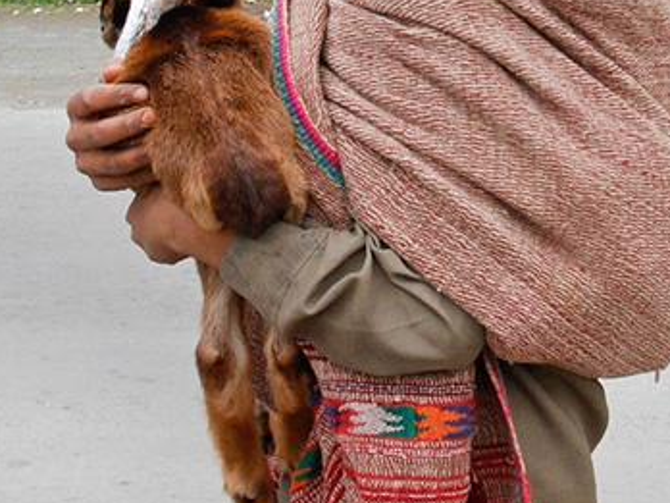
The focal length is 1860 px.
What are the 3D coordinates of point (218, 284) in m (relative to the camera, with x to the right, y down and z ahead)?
(-0.12, 0.03, 2.00)

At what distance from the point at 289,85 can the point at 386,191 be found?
148mm

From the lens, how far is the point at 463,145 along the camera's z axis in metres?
1.77

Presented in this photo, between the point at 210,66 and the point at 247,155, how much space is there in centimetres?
11

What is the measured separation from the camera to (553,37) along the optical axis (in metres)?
1.81

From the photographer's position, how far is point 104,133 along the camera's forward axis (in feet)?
6.01

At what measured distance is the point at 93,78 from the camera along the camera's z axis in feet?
27.0

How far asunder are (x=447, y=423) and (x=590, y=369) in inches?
6.0

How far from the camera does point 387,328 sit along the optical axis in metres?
1.77

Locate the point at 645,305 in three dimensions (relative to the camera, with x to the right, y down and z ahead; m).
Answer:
(0.31, 0.06, 1.86)

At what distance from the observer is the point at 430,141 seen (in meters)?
1.77

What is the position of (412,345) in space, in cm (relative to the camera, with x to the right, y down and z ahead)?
(7, 9, 178)

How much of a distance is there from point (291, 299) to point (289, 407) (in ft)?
0.72

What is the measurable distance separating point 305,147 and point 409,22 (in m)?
0.16

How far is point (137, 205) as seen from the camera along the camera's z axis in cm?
191

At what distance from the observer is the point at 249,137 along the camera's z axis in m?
1.78

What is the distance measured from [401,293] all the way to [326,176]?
14cm

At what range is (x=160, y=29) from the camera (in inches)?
73.4
